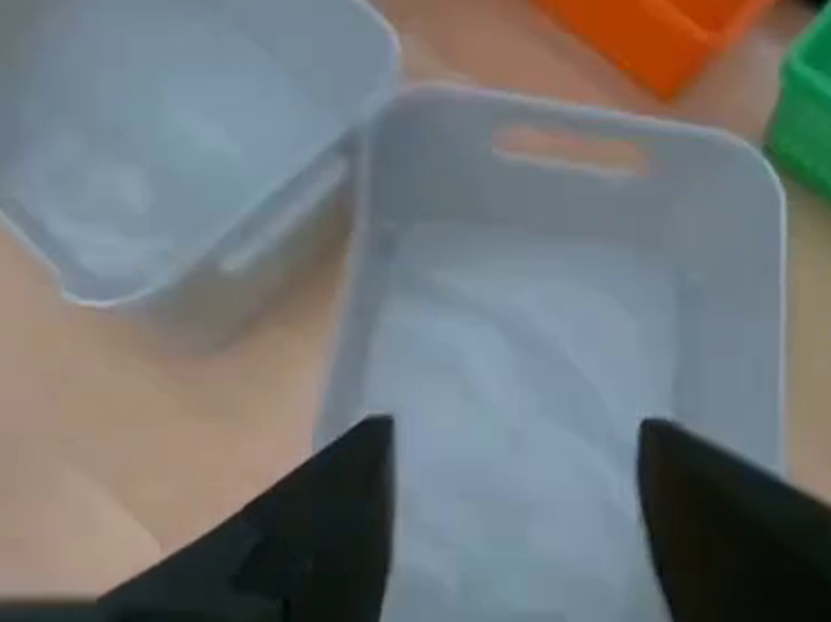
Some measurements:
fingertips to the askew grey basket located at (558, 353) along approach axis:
17.7 cm
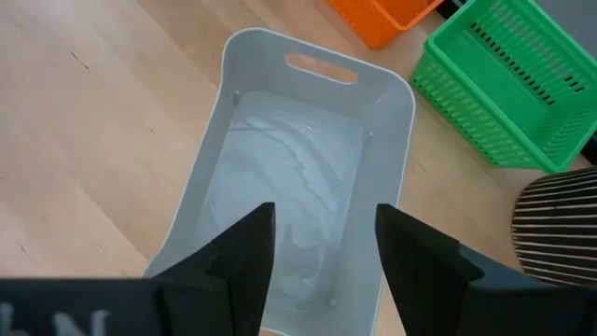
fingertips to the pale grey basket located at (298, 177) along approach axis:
15.3 cm
